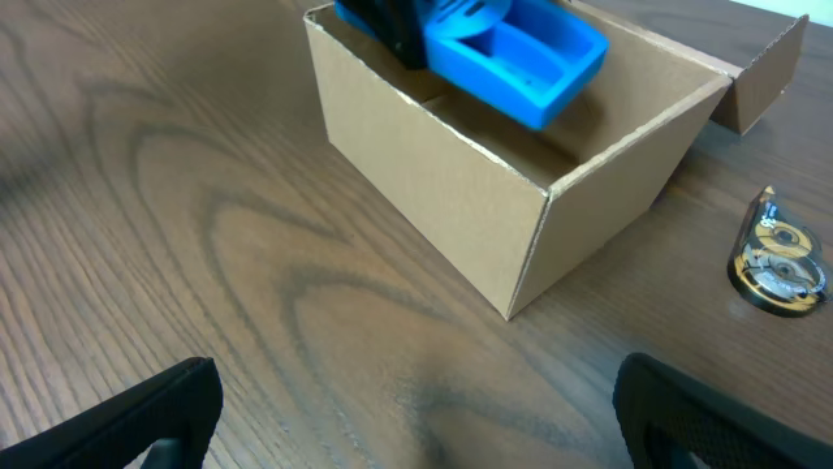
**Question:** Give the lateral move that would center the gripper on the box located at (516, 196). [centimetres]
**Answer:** right by 4.1

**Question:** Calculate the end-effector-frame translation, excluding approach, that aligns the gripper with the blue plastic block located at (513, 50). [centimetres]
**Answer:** right by 4.5; up by 6.7

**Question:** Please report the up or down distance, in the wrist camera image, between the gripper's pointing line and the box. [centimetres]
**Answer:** up by 1.4

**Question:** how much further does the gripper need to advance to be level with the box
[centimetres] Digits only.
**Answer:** 9.0

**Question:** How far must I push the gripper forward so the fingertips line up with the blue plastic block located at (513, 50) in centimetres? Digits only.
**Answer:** 13.9

